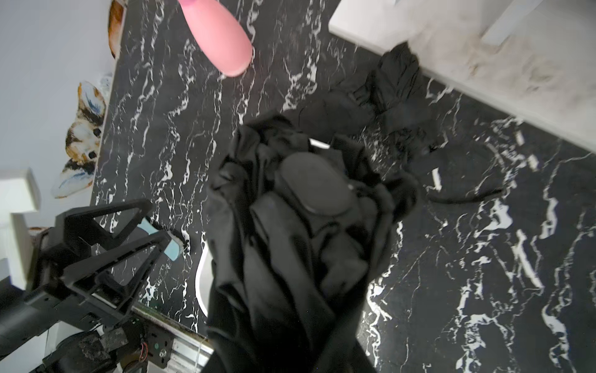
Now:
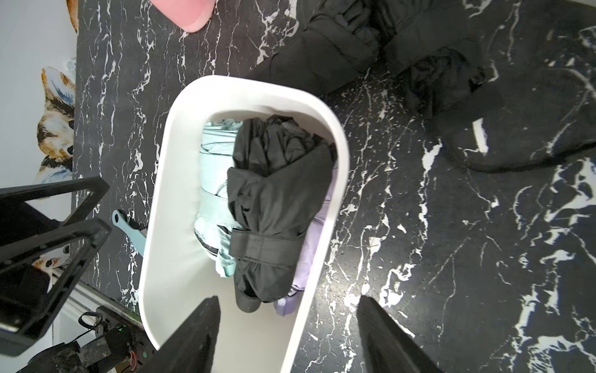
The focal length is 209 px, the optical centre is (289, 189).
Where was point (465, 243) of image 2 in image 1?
[426, 250]
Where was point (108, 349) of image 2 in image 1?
[125, 338]
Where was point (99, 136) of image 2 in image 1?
[129, 147]
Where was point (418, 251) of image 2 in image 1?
[396, 255]
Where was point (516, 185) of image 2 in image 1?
[457, 212]
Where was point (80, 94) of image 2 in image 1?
[114, 108]
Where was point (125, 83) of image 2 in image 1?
[162, 105]
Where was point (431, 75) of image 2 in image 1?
[406, 139]
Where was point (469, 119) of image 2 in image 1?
[430, 168]
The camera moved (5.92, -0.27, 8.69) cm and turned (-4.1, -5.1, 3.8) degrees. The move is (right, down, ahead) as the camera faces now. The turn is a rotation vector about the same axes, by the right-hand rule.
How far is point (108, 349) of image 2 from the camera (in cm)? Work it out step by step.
In image 1: (125, 338)
Lens distortion: small, but non-square pixels can throw off triangulation
Estimated depth ≈ 38.3 cm
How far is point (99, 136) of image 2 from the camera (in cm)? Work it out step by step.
In image 1: (129, 147)
Lens distortion: small
Without the rotation = (129, 147) rotated by (4.1, 5.1, -3.8) degrees = (152, 144)
Shift in x = 152 - 99 = 53 px
Pixels from centre = 152 - 289 = -137 px
Depth = (focal length * move right - pixels from centre * move ahead) / shift = (209 * 5.92 - (-137) * 8.69) / 53 = (1237.28 - (-1190.53)) / 53 = 2427.81 / 53 = 45.8 cm
